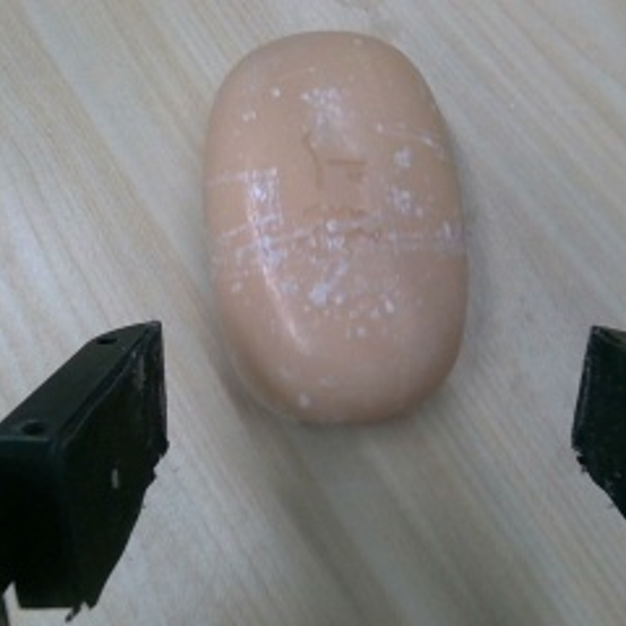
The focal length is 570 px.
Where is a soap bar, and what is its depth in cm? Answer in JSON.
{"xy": [337, 223], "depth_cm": 11.6}
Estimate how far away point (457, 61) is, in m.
0.151
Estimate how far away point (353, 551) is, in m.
0.133
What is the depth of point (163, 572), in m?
0.133
